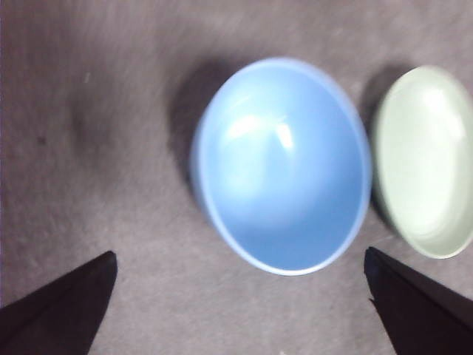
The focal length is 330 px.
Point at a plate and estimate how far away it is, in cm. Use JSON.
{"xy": [425, 158], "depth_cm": 37.8}
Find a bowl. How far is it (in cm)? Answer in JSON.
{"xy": [284, 166], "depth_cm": 26.9}
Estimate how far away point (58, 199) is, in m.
0.194
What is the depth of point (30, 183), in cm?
18.8
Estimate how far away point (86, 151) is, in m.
0.204
